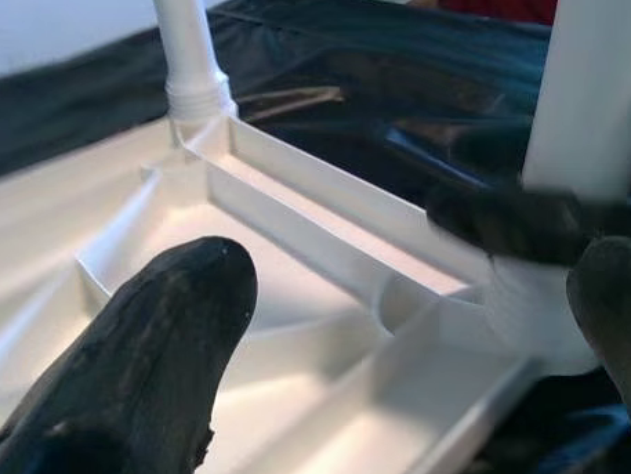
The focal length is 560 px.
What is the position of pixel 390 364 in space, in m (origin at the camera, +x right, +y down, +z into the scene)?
(0.031, 0.053, 0.234)

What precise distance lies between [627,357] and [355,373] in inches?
5.84

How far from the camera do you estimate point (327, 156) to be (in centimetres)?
41.6

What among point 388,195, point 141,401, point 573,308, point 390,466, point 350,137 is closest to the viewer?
point 141,401

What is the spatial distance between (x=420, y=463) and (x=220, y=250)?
147 mm

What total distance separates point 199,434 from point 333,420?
0.470 ft

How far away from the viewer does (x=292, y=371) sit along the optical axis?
0.25 meters

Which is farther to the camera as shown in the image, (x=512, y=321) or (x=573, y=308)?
(x=512, y=321)

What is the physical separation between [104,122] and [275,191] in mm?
193

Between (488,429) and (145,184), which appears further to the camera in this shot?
(145,184)

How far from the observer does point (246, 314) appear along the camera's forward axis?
99mm

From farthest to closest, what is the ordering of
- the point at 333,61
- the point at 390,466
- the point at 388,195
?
the point at 333,61, the point at 388,195, the point at 390,466

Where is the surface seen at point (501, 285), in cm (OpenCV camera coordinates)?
(8.1, 2.1, 23.9)

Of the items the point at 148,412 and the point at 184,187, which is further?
the point at 184,187

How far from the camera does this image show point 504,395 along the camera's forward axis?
227 millimetres

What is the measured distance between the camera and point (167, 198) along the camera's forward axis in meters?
0.40

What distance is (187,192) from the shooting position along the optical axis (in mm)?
404

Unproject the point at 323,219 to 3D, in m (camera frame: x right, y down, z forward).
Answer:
(0.006, -0.011, 0.359)

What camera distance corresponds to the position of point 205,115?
43.6 cm

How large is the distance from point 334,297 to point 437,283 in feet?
0.18

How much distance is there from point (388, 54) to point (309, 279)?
365 mm

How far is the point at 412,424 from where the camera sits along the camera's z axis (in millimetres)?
219

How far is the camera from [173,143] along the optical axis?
0.43 meters
